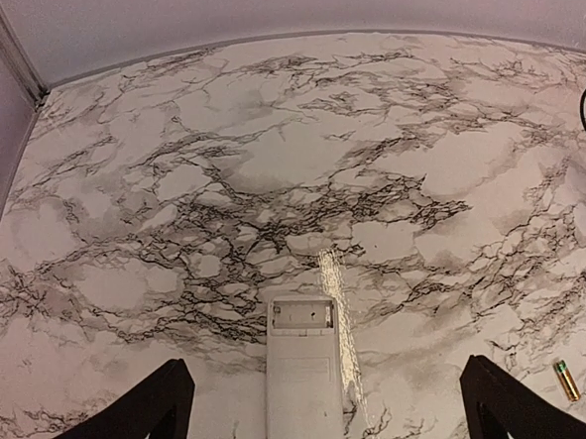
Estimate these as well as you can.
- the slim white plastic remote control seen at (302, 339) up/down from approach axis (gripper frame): Down 10.4 centimeters.
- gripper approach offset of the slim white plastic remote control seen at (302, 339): 11.7 centimeters.
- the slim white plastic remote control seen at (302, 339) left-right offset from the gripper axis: Left 1.7 centimeters.
